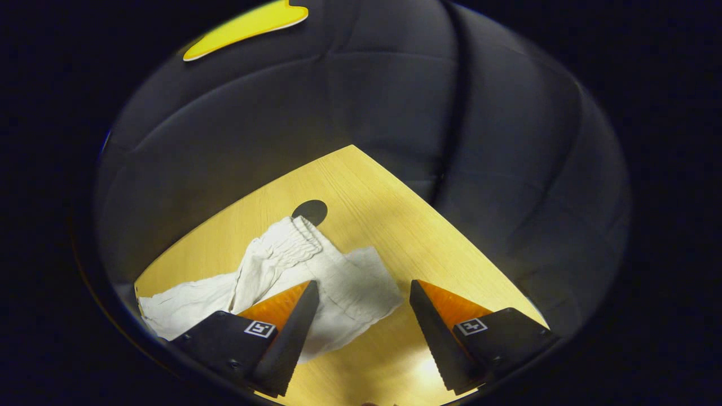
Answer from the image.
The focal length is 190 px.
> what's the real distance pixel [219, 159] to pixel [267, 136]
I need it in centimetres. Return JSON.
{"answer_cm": 9.7}
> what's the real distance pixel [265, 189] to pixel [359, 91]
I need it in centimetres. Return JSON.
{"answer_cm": 28.6}
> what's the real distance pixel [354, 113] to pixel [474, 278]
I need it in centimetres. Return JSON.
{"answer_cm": 37.1}
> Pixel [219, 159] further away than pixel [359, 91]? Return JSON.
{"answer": false}
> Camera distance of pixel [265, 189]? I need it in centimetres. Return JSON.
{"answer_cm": 32.7}
